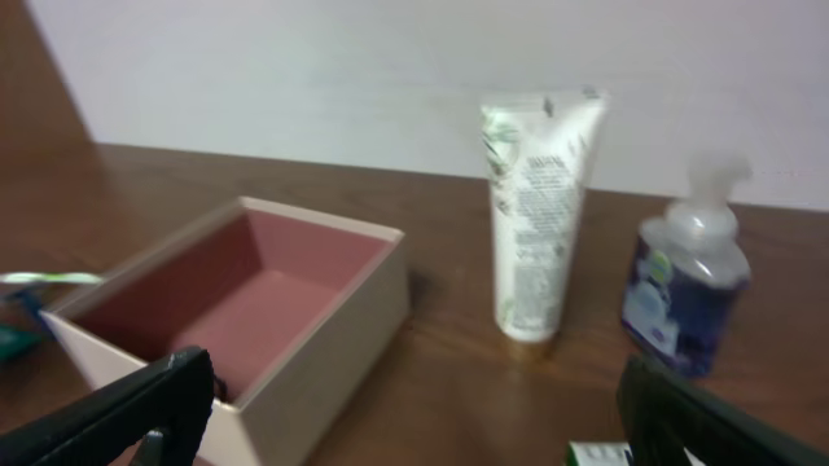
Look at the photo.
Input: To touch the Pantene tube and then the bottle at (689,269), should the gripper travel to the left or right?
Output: right
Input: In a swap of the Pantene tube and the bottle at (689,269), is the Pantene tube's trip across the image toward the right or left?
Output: right
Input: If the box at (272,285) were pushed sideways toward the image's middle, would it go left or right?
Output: right
